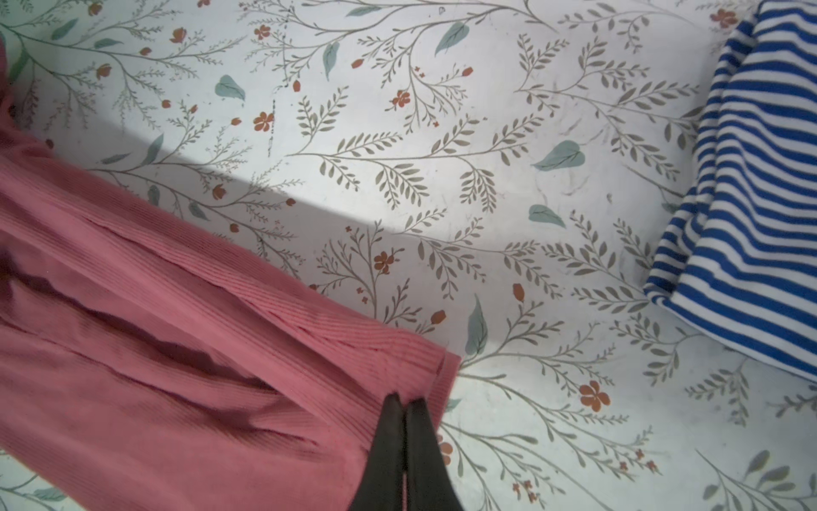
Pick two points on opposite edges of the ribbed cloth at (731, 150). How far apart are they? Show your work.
Actual size ≈ 17.2 cm
Opposite edges: (731, 35), (731, 347)
Apparent size = 347 - 35 = 312 px
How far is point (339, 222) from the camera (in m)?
0.196
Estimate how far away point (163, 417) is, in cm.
16.7
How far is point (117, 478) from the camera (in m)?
0.170
